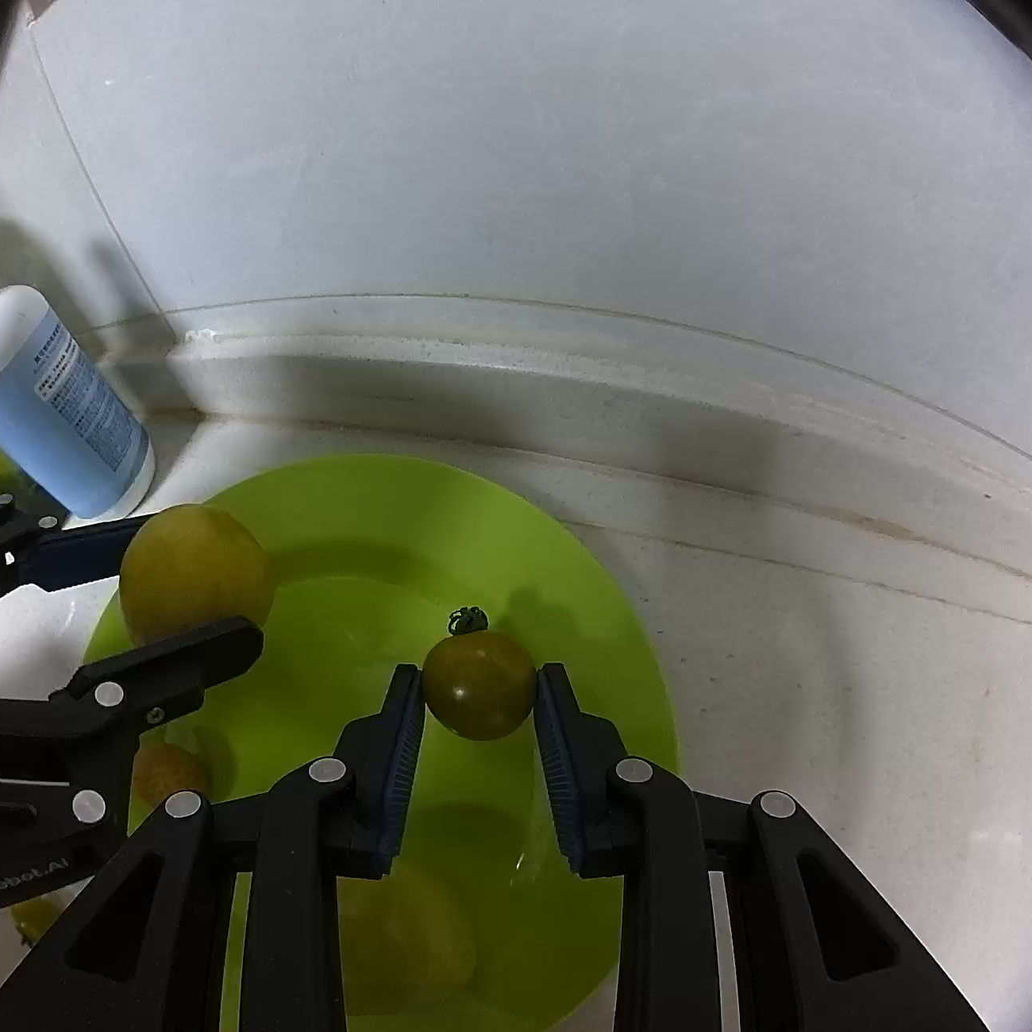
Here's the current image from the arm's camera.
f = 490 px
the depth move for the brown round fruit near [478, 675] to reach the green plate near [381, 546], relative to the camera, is farther
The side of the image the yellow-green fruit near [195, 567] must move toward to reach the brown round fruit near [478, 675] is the right.
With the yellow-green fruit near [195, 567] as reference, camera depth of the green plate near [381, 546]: farther.
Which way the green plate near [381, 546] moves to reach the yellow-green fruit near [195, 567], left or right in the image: left.
